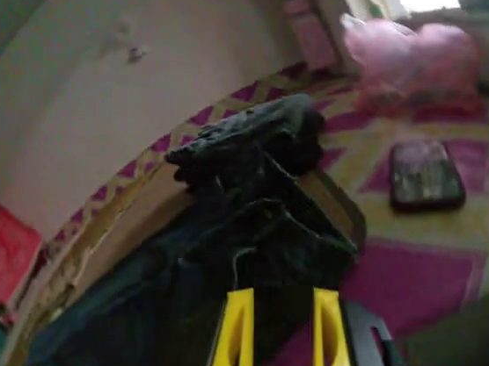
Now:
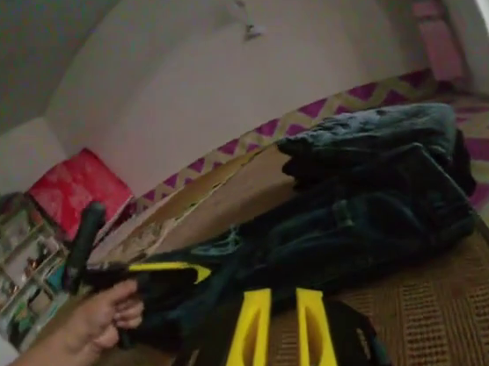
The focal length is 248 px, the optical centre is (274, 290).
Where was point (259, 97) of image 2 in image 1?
[147, 117]
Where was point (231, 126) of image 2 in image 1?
[126, 149]
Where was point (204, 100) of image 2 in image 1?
[96, 130]
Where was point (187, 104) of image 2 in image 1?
[80, 136]
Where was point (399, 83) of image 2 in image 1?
[278, 79]
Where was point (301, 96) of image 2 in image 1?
[187, 107]
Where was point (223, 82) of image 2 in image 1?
[112, 109]
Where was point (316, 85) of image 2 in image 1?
[199, 95]
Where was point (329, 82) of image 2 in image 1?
[211, 90]
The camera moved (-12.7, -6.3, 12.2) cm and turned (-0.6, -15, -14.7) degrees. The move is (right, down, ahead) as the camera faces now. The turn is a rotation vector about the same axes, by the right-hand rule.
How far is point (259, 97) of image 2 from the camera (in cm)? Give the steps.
Same point in image 1: (147, 117)
Lens distortion: too large to triangulate
Depth ~ 247.9 cm
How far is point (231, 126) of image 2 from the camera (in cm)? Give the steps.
Same point in image 1: (126, 149)
Lens distortion: too large to triangulate
Depth ~ 281.8 cm
